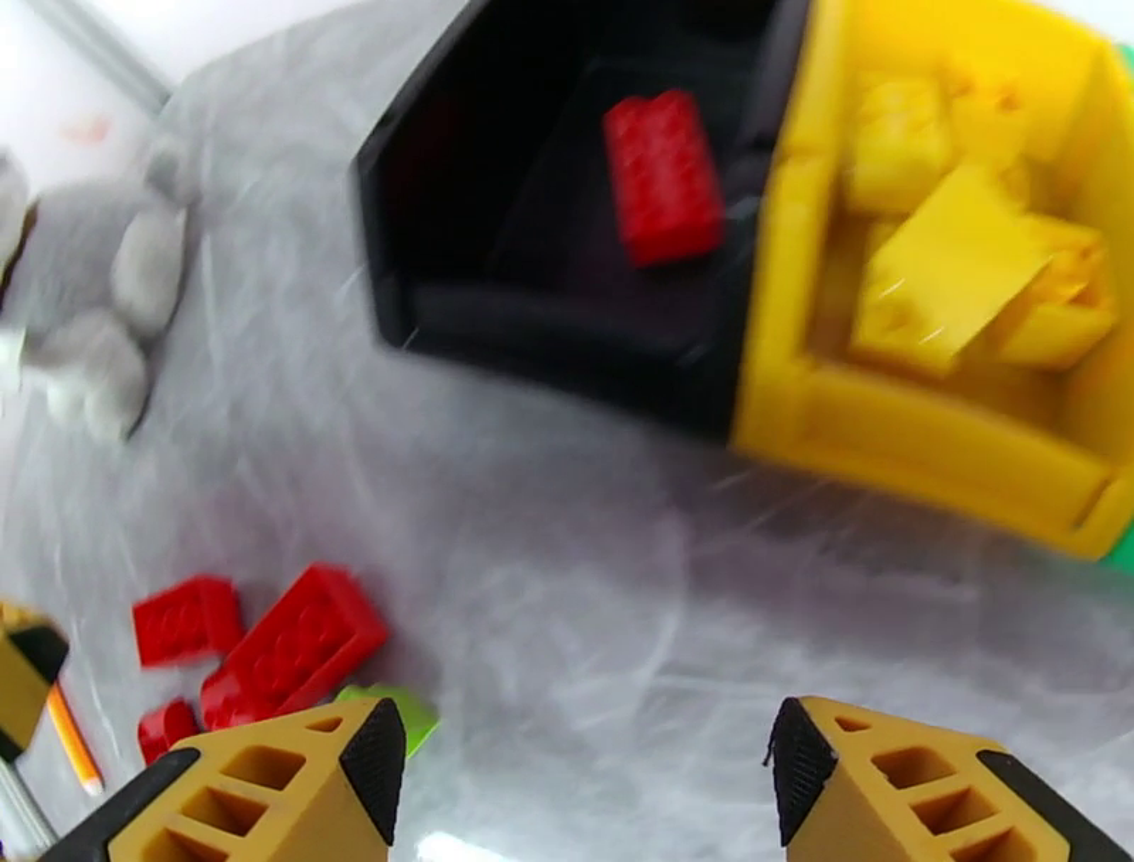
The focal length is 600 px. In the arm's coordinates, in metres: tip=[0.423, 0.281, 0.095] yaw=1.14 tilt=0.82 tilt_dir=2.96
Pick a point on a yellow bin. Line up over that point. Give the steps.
Yellow bin: at (1025, 450)
Where the gripper would land: (664, 683)
Gap right in the picture ~ 0.101 m
Gap up in the picture ~ 0.050 m
Picture right, in the arm's axes = (cos(yaw), sin(yaw)) = (cos(1.14), sin(1.14)) = (0.418, 0.909)
Picture up, in the arm's axes = (-sin(yaw), cos(yaw)) = (-0.909, 0.418)
Move = gap right * picture right + gap up * picture up = 0.101 * (0.418, 0.909) + 0.050 * (-0.909, 0.418) = (-0.003, 0.113) m
Goal = tip + move = (0.423, 0.281) + (-0.003, 0.113) = (0.420, 0.394) m
Length of the move = sqrt((-0.003)**2 + 0.113**2) = 0.113 m
Lined up before moving (within 0.02 m)? 0.113 >= 0.02, so no
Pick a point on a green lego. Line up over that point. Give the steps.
Green lego: at (418, 719)
Where the gripper would land: (664, 683)
Gap right in the picture ~ -0.080 m
Gap up in the picture ~ -0.016 m
Picture right, in the arm's axes = (cos(yaw), sin(yaw)) = (cos(1.14), sin(1.14)) = (0.418, 0.909)
Picture up, in the arm's axes = (-sin(yaw), cos(yaw)) = (-0.909, 0.418)
Move = gap right * picture right + gap up * picture up = -0.080 * (0.418, 0.909) + (-0.016) * (-0.909, 0.418) = (-0.019, -0.079) m
Goal = tip + move = (0.423, 0.281) + (-0.019, -0.079) = (0.404, 0.202) m
Length of the move = sqrt((-0.019)**2 + (-0.079)**2) = 0.081 m
Lined up before moving (within 0.02 m)? 0.081 >= 0.02, so no
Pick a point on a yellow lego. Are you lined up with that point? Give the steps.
Yellow lego: at (899, 139)
Where the gripper would land: (664, 683)
Gap right in the picture ~ 0.090 m
Gap up in the picture ~ 0.147 m
Picture right, in the arm's axes = (cos(yaw), sin(yaw)) = (cos(1.14), sin(1.14)) = (0.418, 0.909)
Picture up, in the arm's axes = (-sin(yaw), cos(yaw)) = (-0.909, 0.418)
Move = gap right * picture right + gap up * picture up = 0.090 * (0.418, 0.909) + 0.147 * (-0.909, 0.418) = (-0.096, 0.143) m
Goal = tip + move = (0.423, 0.281) + (-0.096, 0.143) = (0.327, 0.424) m
Length of the move = sqrt((-0.096)**2 + 0.143**2) = 0.172 m
Lined up (within 0.02 m)? 0.172 >= 0.02, so no
